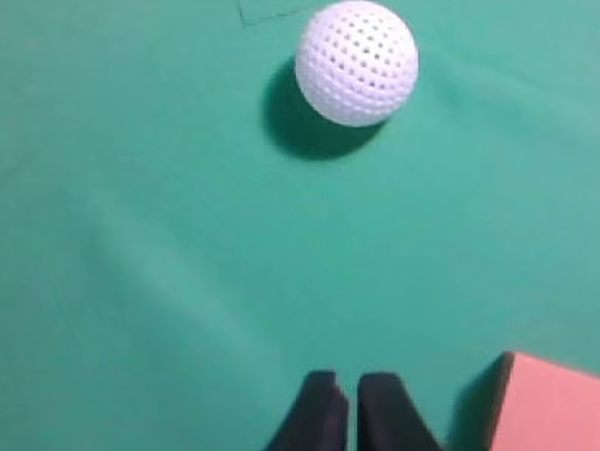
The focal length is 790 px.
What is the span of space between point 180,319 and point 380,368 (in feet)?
0.243

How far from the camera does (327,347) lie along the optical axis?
280 millimetres

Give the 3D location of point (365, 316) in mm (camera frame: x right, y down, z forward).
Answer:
(23, 32, 279)

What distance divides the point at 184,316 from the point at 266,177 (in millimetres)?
58

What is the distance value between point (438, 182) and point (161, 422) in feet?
0.426

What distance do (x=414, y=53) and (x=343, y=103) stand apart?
0.030 meters

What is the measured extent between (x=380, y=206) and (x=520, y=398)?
8.4 cm

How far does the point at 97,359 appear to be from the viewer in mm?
294

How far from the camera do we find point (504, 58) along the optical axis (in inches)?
11.11

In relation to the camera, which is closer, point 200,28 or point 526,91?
point 526,91

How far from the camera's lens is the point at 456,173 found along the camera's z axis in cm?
28.0

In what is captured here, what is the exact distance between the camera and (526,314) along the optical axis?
269 mm

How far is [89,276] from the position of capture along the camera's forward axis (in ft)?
0.978

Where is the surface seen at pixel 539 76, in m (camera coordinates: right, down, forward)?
(0.087, -0.054, 0.279)

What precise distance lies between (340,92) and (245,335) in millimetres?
94

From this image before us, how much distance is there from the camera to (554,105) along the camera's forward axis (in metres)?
0.277

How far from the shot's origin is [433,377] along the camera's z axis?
27.2 centimetres

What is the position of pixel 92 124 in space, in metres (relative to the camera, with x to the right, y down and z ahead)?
(-0.079, -0.038, 0.306)

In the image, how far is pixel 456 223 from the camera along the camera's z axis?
0.277 m

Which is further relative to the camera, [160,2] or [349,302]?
[160,2]

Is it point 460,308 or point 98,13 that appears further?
point 98,13
